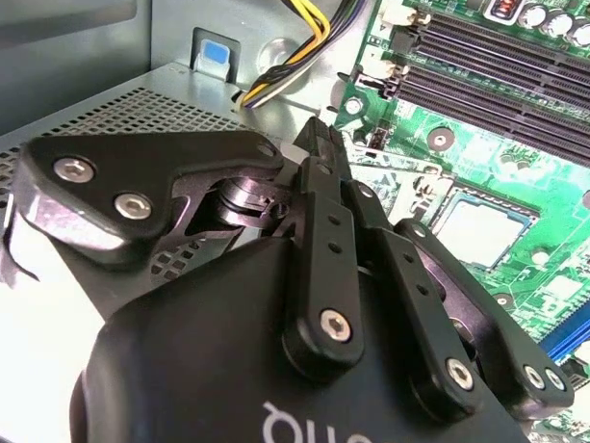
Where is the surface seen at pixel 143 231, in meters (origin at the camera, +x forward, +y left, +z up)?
(0.069, 0.028, -0.002)

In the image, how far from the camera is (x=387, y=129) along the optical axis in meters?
0.18

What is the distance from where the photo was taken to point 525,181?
0.18m

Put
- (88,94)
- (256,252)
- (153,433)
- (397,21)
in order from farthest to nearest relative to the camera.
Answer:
1. (88,94)
2. (397,21)
3. (256,252)
4. (153,433)

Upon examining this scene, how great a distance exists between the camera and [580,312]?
20.8 centimetres

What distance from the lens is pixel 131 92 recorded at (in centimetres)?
16.8

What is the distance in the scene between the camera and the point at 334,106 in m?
0.20

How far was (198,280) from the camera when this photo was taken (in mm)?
70

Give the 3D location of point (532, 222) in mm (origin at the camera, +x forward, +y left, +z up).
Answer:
(186, -116, -1)

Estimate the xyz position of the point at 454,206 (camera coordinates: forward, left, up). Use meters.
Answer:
(0.193, -0.080, 0.008)

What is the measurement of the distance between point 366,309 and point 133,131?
0.370ft

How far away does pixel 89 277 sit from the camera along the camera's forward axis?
2.65 inches

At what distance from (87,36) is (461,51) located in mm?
158

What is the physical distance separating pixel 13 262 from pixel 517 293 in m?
0.23

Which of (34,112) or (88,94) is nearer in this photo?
(34,112)

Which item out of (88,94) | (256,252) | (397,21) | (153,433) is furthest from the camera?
(88,94)

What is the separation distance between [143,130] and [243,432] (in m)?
0.13

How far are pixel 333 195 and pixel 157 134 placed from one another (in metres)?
0.06

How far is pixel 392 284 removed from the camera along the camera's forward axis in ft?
0.30

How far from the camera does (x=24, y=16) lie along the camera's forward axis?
0.13m

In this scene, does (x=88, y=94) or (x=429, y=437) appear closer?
(x=429, y=437)

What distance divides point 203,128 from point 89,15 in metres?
0.07

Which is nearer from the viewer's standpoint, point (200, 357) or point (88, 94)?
point (200, 357)
